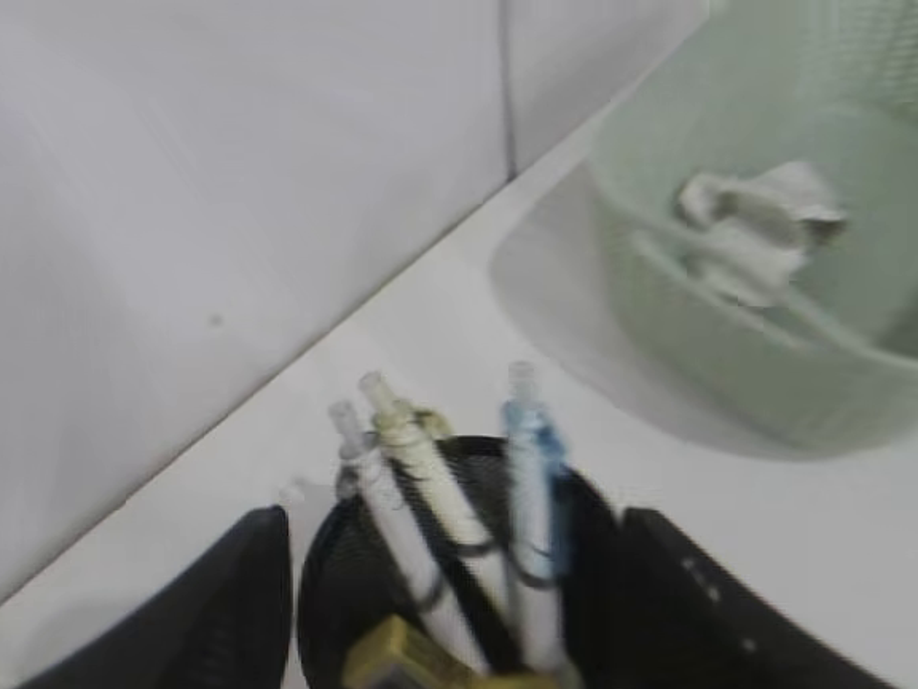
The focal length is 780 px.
How much farther forward along the tool axis is the pen holder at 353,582 than the fingertips?
A. 6.2 cm
B. 15.5 cm
C. 3.9 cm
D. 9.8 cm
A
Is the gap between the fingertips and the yellow eraser at 397,670 smaller than 4 cm?
A. Yes
B. No
B
The gripper needs to line up with the pen holder; what side-to-side move does that take?
A. left 2.3 cm
B. right 2.3 cm
A
on the wrist cam picture how far up or down is the pen holder from where the fingers aim
A. down 5.2 cm
B. up 5.2 cm
A
